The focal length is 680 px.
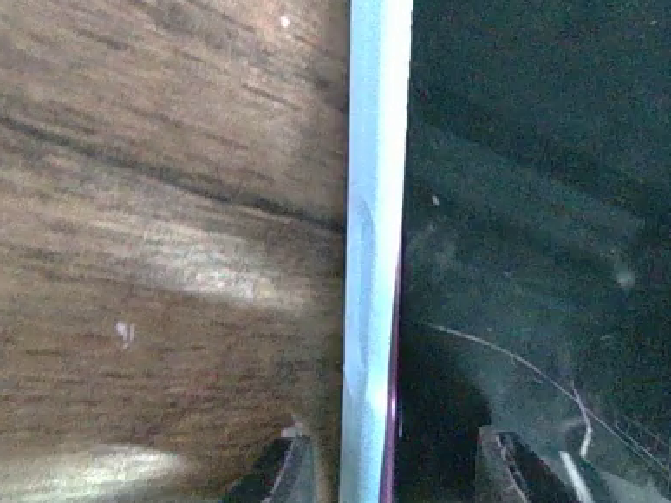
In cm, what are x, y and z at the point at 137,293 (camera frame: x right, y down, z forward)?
(-2.2, 0.5, 7.8)

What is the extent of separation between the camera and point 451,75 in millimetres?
78

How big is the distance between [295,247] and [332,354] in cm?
1.8

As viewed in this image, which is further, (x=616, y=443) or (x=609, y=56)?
(x=616, y=443)

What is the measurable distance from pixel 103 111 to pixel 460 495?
0.235 feet

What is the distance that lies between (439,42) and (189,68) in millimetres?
28

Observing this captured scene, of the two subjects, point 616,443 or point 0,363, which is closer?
point 0,363

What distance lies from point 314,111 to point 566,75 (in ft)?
0.105

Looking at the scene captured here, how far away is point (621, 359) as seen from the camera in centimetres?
10.3

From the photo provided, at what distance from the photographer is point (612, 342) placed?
0.331 ft

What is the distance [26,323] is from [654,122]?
82 mm

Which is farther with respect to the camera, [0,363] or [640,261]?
[640,261]

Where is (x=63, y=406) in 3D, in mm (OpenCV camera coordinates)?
(-30, 17, 78)

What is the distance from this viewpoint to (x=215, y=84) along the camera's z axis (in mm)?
75

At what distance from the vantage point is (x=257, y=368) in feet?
0.297

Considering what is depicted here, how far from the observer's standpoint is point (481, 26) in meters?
0.077

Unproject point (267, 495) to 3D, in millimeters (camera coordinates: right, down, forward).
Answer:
(-7, 26, 74)

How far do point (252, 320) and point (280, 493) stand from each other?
0.022m

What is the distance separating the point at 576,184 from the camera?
8.9 cm

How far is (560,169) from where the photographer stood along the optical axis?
0.088 meters

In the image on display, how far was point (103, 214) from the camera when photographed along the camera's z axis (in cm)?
7.3
